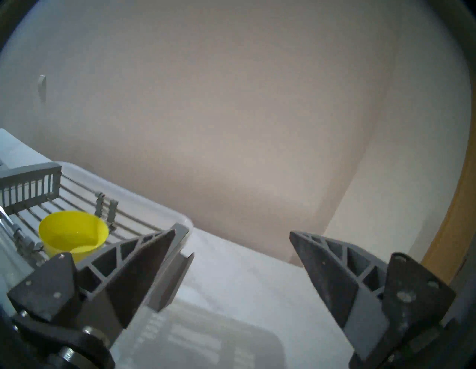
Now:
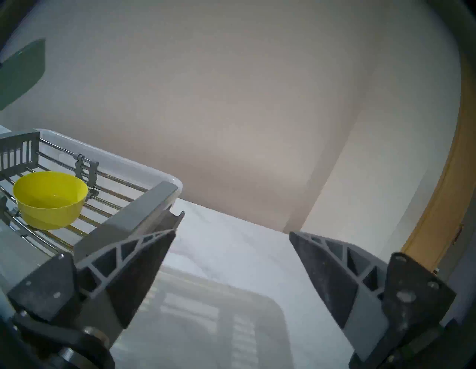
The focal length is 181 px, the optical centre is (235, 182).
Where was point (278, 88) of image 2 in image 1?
[289, 121]
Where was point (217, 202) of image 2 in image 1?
[226, 227]
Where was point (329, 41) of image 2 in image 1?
[340, 74]
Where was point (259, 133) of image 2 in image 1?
[269, 162]
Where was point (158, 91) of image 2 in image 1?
[174, 120]
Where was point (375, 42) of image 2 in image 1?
[386, 72]
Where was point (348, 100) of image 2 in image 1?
[358, 131]
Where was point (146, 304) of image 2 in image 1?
[154, 333]
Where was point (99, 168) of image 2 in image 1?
[118, 207]
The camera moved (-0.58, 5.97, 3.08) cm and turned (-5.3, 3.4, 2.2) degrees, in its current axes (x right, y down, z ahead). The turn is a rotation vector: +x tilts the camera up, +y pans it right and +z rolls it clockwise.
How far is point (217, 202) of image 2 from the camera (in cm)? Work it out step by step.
Match in image 1: (226, 227)
Lens distortion: small
With the camera's turn undone = (226, 227) rotated by (5.3, -3.4, -2.2) degrees = (217, 210)
Parallax in y = 210 - 202 = 8 px, too small to triangulate
Depth by eye ≈ 111.9 cm
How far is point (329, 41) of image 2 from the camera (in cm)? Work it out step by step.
Match in image 1: (340, 74)
Lens distortion: too large to triangulate
Depth by eye ≈ 84.6 cm
